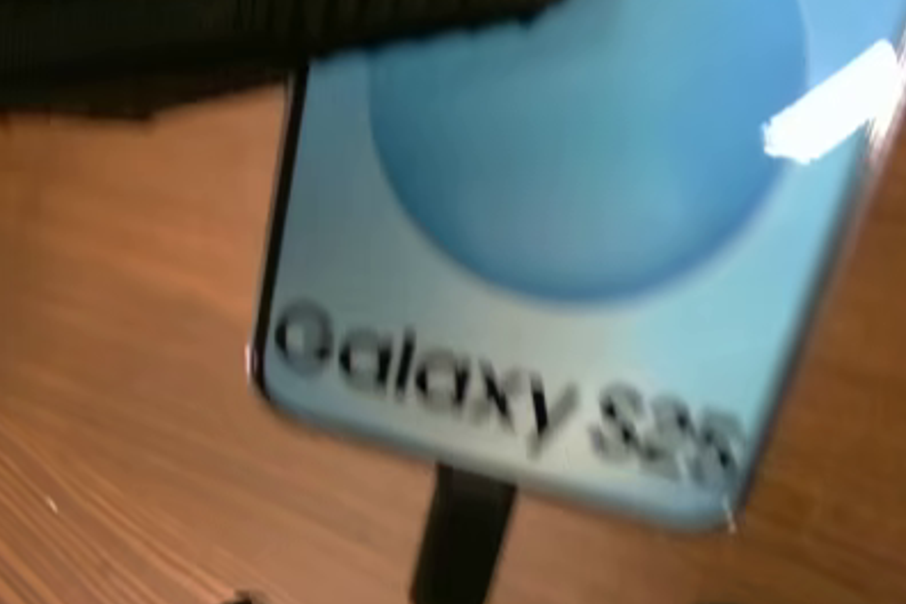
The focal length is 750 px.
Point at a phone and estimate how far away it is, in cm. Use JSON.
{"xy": [573, 184], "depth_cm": 9.2}
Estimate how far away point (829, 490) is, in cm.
26.3
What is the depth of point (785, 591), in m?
0.263
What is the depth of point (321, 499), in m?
0.366
